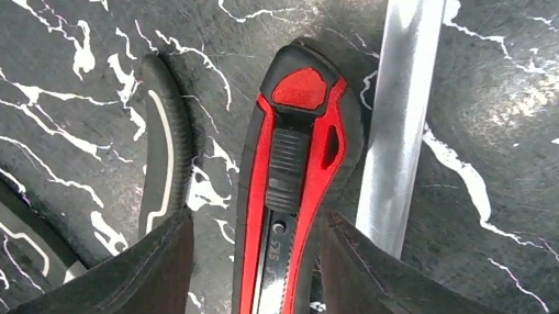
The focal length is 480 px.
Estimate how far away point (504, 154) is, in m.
0.16
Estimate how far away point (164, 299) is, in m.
0.11
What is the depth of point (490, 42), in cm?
15.0
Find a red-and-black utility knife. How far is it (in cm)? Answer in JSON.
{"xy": [303, 143], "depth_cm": 16.0}
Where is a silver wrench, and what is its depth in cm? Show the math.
Position in the image: (413, 70)
Edges: (379, 64), (432, 74)
Span in the image = √((432 - 379)² + (74 - 64)²) = 54 px
Actual span ≈ 1.7 cm
Distance from the camera = focal length × actual span / span in the image = 480 × 1.7 / 54 = 15.1 cm
